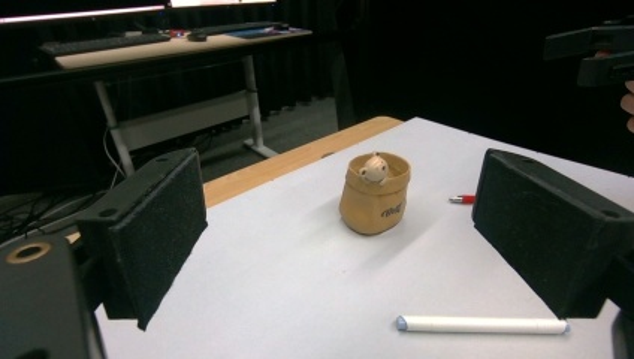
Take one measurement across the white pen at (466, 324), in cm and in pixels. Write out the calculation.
True span ≈ 14.7 cm
Edge pixels: (396, 324), (568, 326)
Span in pixels = √((568 − 396)² + (326 − 324)²) = 172 px
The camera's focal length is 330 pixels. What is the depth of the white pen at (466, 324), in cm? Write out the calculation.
Distance = focal length × true span / span in pixels = 330 × 14.7 / 172 = 28.2 cm
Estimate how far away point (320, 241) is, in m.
0.40
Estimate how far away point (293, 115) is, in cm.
265.5
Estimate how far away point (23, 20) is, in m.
1.17
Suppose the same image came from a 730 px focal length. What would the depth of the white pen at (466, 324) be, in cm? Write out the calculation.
Distance = focal length × true span / span in pixels = 730 × 14.7 / 172 = 62.4 cm
